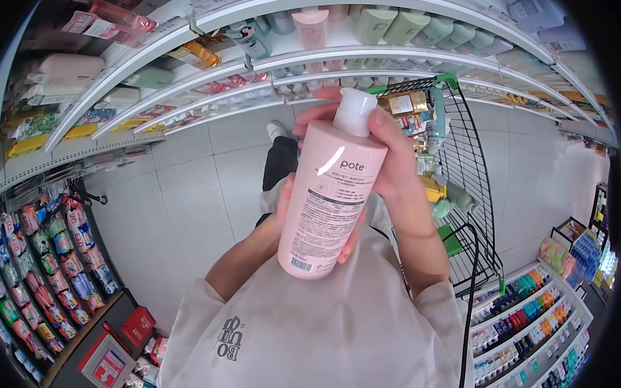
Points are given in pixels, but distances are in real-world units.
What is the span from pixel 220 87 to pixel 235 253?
80.4 centimetres

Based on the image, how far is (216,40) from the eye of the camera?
0.458 m

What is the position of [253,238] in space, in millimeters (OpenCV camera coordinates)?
(-91, 71, 331)

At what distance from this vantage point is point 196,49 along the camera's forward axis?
0.407m

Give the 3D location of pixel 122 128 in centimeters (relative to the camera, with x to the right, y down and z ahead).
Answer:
(-96.8, -36.4, 74.2)

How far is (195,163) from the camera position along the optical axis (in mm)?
1414

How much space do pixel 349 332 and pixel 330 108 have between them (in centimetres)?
22.9

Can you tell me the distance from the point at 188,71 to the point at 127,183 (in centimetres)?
183.1

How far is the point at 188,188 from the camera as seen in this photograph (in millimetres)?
1478

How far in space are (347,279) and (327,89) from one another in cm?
99.3

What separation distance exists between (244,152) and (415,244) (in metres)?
1.340

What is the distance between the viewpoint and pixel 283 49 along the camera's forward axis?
1.654 ft

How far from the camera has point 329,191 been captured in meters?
0.186

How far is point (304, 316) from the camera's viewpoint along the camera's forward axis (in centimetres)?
20.3

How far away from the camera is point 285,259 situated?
0.249 m

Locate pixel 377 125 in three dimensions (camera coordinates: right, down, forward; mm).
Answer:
(57, -58, 167)

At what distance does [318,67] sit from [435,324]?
2.901 feet

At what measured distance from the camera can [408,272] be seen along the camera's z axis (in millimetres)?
326
